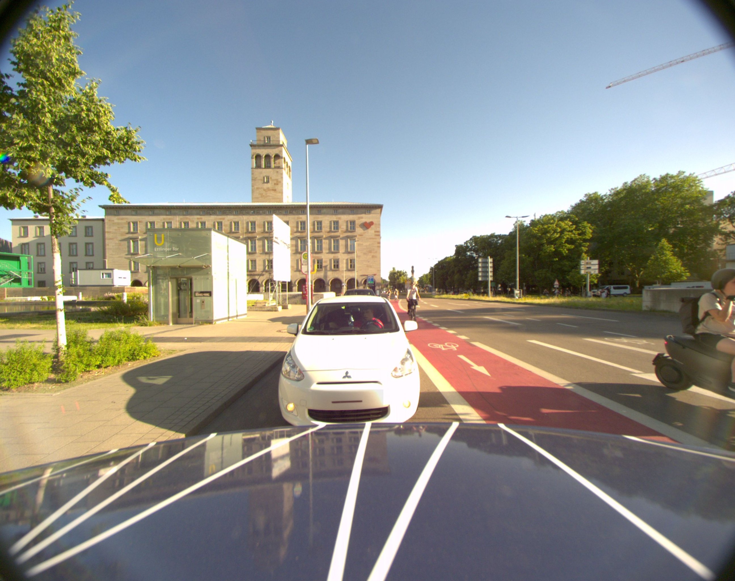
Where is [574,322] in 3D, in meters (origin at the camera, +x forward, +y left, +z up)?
(11.15, -8.87, -1.27)

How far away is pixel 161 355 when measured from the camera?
255 inches

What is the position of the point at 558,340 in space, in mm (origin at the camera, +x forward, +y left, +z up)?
(7877, -5784, -1446)

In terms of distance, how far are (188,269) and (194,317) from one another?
2.13 metres

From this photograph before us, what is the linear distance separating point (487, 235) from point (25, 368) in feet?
272

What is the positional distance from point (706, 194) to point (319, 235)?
91.0m

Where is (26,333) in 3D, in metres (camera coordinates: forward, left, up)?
(9.47, 12.58, -1.47)

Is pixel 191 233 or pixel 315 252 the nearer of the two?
pixel 191 233

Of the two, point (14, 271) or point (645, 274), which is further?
point (14, 271)

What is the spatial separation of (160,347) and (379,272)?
4989 cm

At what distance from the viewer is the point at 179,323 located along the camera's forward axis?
38.5 feet

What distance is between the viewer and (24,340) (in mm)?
8173

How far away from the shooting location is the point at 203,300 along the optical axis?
11281mm

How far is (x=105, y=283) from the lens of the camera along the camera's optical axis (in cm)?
4426

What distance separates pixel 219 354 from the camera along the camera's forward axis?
6607 millimetres

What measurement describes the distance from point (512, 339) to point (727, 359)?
5304mm

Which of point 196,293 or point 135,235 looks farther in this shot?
point 135,235

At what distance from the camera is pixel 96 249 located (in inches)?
2296

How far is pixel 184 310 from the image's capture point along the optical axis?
40.8 ft

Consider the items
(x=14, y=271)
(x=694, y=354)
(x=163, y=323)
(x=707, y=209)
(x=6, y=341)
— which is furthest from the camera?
(x=707, y=209)

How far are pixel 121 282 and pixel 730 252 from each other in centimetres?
10332

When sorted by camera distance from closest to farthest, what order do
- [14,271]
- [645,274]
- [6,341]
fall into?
[6,341]
[645,274]
[14,271]

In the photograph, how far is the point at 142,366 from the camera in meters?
5.58
